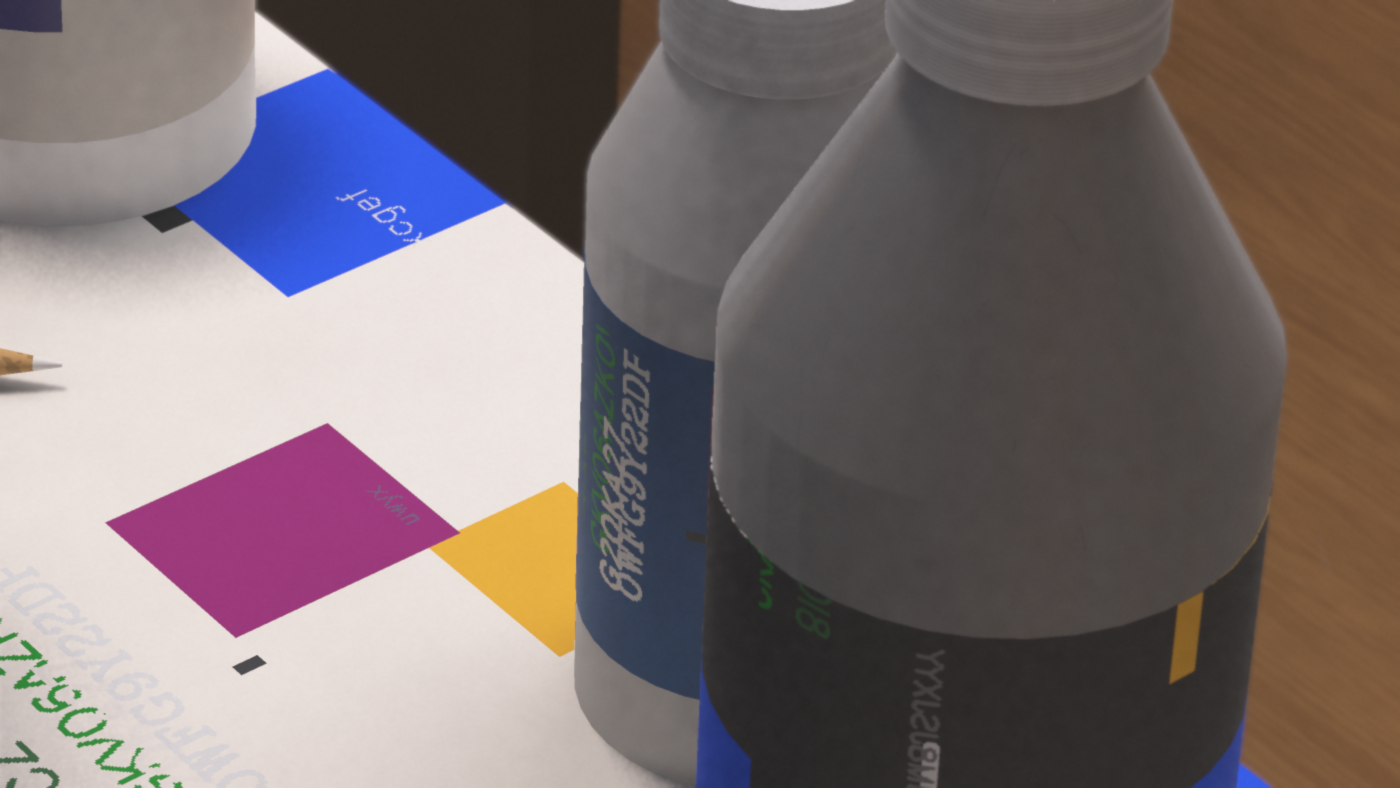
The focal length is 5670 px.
Operator: Kindly provide the distance between point x=1157, y=372 and point x=805, y=498. Report lengths in mm. Roughly is fine. Return JSON.
Robot: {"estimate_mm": 40}
Operator: Work out how far point x=589, y=584 is from the camera's viewpoint. Report lengths in mm. Roughly is fine. Return JSON.
Robot: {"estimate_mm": 743}
Operator: what is distance of point x=1366, y=696 to the camera
Report lengths in mm. Roughly is fine. Return JSON.
Robot: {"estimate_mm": 2088}
